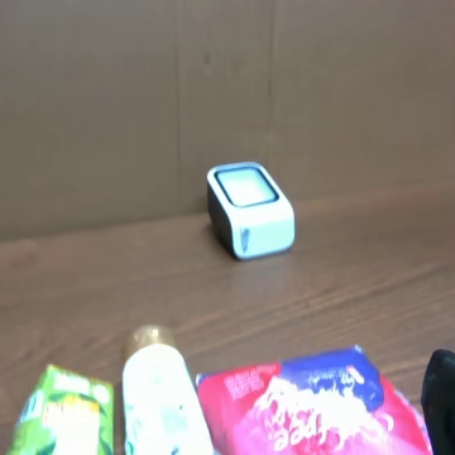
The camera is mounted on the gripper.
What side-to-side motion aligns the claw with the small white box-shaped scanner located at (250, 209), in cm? 6.5 right
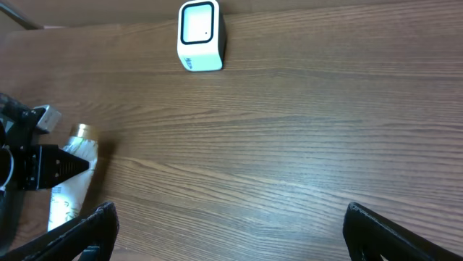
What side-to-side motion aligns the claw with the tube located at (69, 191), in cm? 27.7 left
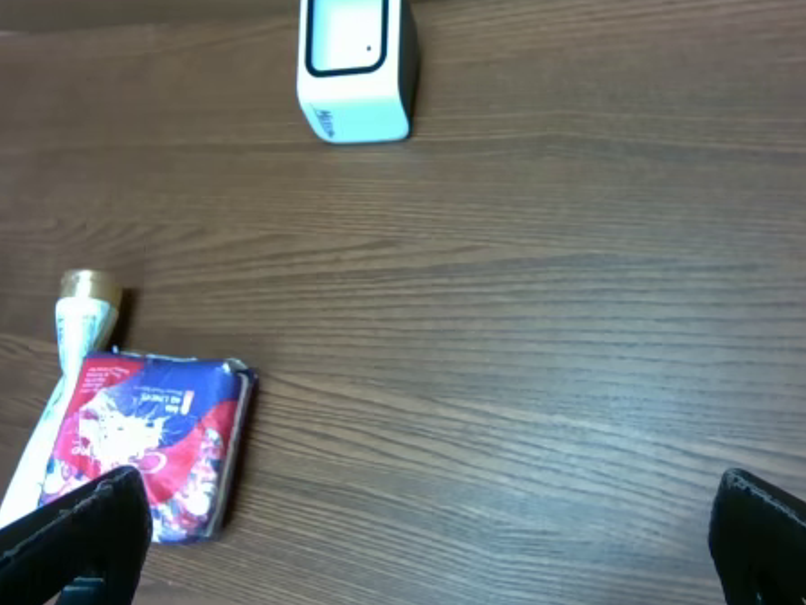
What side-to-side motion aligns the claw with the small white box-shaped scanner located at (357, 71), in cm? 5.8 left
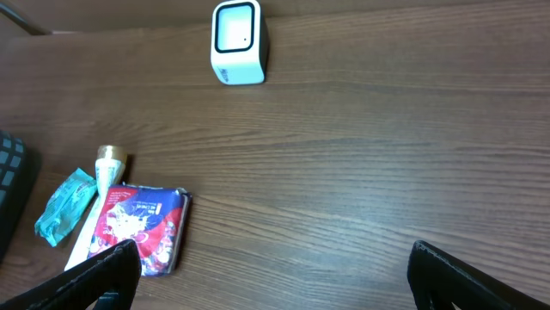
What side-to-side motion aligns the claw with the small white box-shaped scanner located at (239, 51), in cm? 5.8 left
